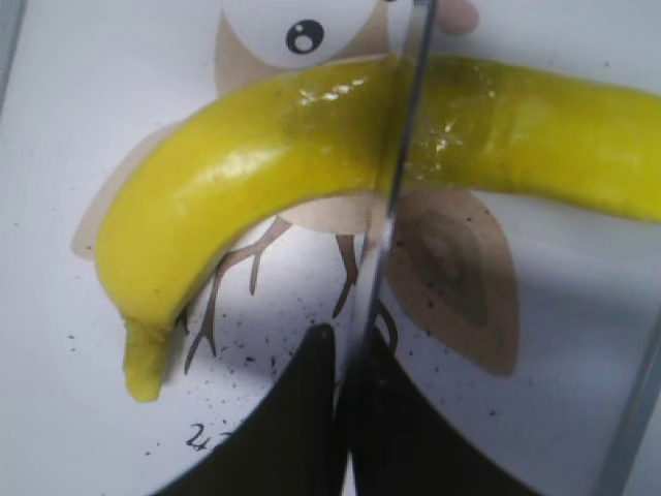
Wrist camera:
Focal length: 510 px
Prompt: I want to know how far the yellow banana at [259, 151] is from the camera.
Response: about 11.9 centimetres

